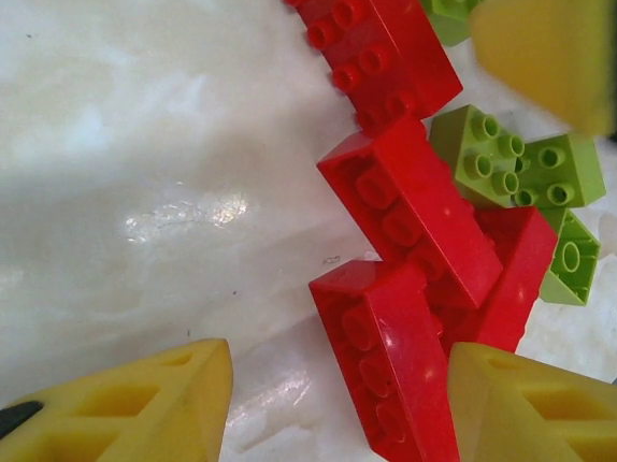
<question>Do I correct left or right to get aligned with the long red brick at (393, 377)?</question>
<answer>right</answer>
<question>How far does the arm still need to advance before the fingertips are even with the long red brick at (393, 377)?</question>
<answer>1.5 cm</answer>
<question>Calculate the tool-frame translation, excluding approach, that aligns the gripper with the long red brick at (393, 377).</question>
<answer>right: 1.5 cm; down: 2.1 cm</answer>
